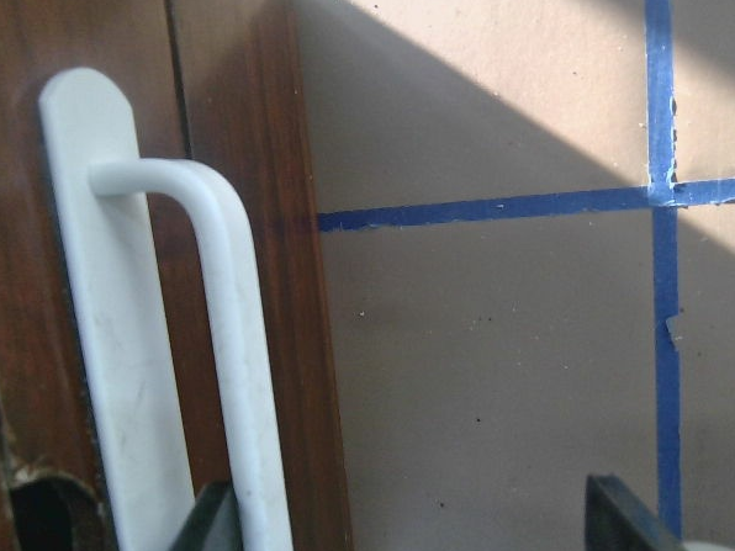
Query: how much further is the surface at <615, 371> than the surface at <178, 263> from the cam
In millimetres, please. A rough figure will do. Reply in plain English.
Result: Roughly 102mm.
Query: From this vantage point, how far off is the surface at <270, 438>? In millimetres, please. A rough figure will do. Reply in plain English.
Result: It's about 134mm away.
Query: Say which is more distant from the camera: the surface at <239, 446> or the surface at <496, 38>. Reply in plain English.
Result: That would be the surface at <496, 38>.
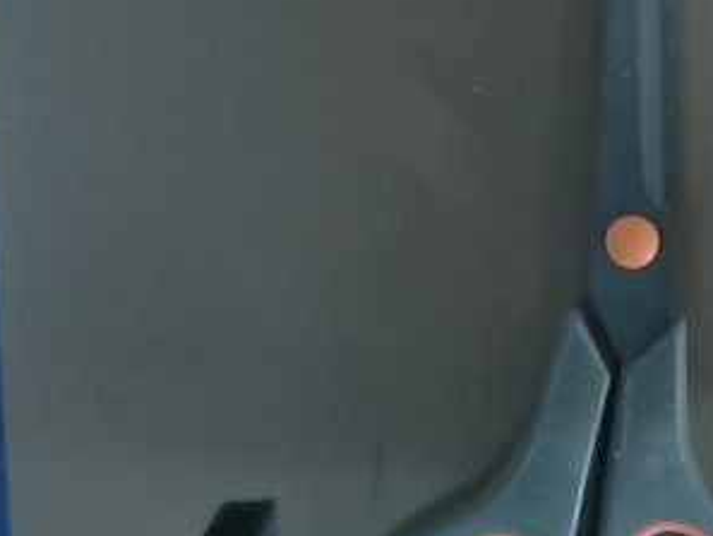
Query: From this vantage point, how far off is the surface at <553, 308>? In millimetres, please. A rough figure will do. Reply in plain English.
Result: It's about 219mm away.
